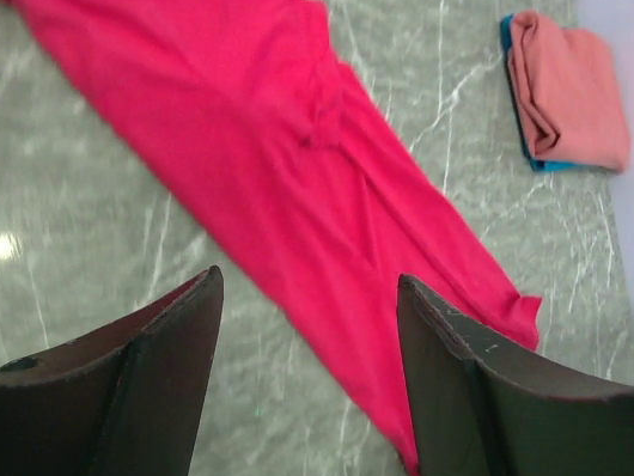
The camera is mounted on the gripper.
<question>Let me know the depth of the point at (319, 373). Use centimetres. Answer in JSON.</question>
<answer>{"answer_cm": 41.4}</answer>
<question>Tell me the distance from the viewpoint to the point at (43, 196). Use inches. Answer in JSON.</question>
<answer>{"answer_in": 12.4}</answer>
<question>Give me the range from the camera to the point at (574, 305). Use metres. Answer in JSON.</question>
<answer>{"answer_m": 0.656}</answer>
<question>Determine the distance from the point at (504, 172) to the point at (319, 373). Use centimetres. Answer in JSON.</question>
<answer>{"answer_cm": 37.1}</answer>
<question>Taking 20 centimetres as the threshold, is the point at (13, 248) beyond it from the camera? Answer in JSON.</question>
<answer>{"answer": true}</answer>
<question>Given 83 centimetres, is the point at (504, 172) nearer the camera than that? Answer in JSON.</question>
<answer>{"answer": true}</answer>
